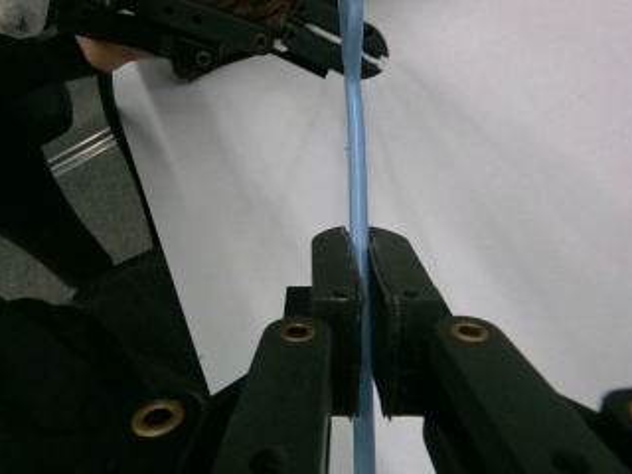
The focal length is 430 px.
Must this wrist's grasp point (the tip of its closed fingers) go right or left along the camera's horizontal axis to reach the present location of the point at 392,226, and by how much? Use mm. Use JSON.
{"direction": "right", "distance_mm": 35}

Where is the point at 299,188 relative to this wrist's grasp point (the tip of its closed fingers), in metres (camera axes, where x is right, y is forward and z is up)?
(-0.021, 0.170, 0.038)

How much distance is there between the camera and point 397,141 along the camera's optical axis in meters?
0.282

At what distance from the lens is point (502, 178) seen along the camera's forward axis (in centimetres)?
25.1

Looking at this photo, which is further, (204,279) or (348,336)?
(204,279)

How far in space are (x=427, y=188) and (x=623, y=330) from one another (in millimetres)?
122

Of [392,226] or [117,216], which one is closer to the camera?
[392,226]

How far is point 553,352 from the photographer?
7.93 inches

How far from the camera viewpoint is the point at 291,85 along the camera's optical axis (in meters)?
0.331

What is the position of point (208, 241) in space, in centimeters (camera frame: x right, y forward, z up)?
(-6.9, 27.8, -0.3)

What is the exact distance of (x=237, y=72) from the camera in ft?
1.157

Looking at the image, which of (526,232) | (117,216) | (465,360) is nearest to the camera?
(465,360)

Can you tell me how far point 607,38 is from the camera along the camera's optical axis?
282 millimetres

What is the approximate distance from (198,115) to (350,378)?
303mm

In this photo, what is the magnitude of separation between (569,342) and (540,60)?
193mm

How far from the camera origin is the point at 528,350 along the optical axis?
204mm

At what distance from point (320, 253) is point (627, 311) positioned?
185 mm

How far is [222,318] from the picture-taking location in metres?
0.249

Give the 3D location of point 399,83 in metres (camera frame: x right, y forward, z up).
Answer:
(0.060, 0.306, 0.109)

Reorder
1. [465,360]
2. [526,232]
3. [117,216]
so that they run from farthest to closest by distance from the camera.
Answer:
[117,216] > [526,232] > [465,360]

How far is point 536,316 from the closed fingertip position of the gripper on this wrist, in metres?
0.144

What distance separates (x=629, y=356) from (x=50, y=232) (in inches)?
20.48

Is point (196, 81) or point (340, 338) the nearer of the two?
point (340, 338)

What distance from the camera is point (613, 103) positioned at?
258mm

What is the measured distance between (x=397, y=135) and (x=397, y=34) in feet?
0.331

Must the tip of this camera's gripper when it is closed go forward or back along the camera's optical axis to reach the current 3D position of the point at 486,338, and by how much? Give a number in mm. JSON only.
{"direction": "back", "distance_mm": 44}

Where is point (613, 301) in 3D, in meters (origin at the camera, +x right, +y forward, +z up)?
(0.145, 0.206, -0.031)
